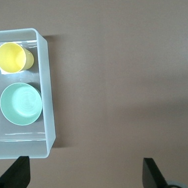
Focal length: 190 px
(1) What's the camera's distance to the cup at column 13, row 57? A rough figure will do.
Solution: approximately 53 centimeters
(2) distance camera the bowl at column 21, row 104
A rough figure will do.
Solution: approximately 58 centimeters
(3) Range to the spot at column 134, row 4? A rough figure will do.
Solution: approximately 53 centimeters
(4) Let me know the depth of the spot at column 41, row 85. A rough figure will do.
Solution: approximately 48 centimeters
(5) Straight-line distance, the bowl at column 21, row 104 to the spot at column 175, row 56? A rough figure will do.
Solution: approximately 47 centimeters
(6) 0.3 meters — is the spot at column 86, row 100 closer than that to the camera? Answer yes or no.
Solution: no
